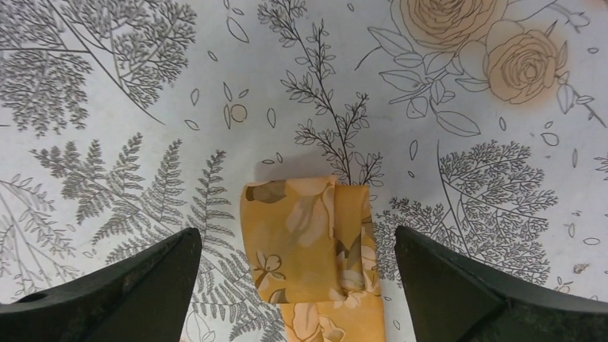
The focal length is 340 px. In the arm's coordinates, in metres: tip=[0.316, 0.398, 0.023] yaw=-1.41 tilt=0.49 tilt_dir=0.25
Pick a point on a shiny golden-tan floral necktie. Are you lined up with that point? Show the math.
Shiny golden-tan floral necktie: pixel (305, 215)
Spot straight below the gripper: (296, 233)
Gap right in the image ≈ 0.004 m
Gap up in the image ≈ 0.016 m
Image right, in the arm's axes = (cos(yaw), sin(yaw)) = (cos(-1.41), sin(-1.41)) = (0.160, -0.987)
Image up, in the arm's axes = (-sin(yaw), cos(yaw)) = (0.987, 0.160)
Move = gap right · image right + gap up · image up = 0.004 · (0.160, -0.987) + 0.016 · (0.987, 0.160) = (0.016, -0.001) m
New position = tip + move = (0.316, 0.398) + (0.016, -0.001) = (0.332, 0.397) m
Distance to move = √(0.016² + (-0.001)²) = 0.016 m
Lined up (within 0.02 m)? 0.016 < 0.02, so yes
